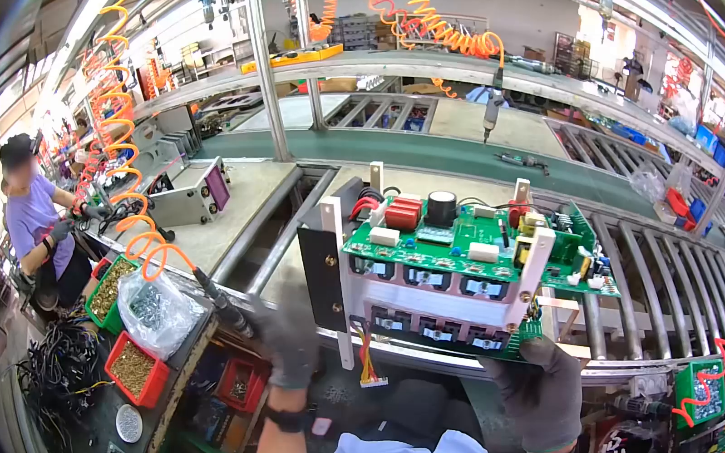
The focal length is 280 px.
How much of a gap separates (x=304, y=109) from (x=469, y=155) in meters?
0.902

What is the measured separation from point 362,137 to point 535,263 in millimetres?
1217

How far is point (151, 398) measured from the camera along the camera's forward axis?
384 millimetres

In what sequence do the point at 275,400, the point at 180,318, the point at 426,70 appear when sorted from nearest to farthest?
the point at 275,400 → the point at 180,318 → the point at 426,70

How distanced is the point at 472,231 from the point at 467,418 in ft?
1.731

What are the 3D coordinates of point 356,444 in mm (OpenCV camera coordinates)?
(-19, 418, 418)

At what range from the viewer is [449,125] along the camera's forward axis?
130.2 cm

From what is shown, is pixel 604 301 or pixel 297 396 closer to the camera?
pixel 297 396

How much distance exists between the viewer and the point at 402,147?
1.164 metres

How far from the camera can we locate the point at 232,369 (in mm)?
821

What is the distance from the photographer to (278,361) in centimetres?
33.1

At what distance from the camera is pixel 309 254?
0.780ft

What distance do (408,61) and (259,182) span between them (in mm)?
706

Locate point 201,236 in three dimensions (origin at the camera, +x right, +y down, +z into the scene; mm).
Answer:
(-545, 27, 832)

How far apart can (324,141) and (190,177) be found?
66.5 centimetres

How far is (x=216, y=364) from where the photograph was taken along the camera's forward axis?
795 millimetres

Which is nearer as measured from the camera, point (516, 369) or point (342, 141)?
point (516, 369)

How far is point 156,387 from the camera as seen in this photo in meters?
0.411

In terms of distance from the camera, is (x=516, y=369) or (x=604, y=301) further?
(x=604, y=301)

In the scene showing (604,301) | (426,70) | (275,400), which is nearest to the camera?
(275,400)

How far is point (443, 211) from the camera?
230 millimetres

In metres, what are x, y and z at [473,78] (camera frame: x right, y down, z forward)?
(0.327, -0.458, 0.715)

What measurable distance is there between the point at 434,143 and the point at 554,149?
66.1cm
